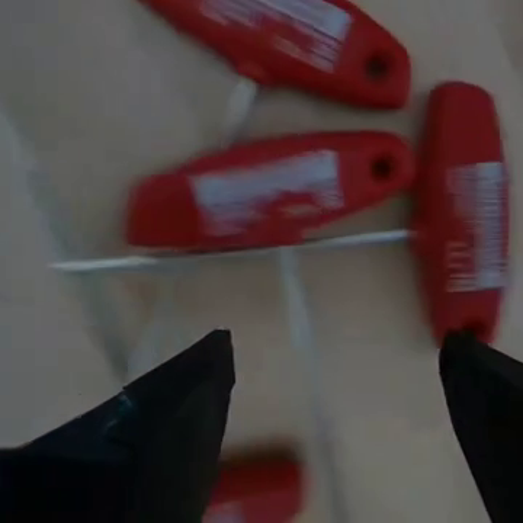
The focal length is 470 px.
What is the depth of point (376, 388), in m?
0.141
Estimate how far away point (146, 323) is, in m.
0.133
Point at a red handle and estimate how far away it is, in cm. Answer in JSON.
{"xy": [311, 45], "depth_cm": 10.9}
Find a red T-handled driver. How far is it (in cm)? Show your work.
Position in the image: (462, 202)
Edges: (414, 212), (507, 212)
Size in pixels = 507 - 414 = 93 px
Real size ~ 2.3 cm
Distance from the camera = focal length * real size / size in pixels = 470 * 2.3 / 93 = 11.6 cm
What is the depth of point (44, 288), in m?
0.130
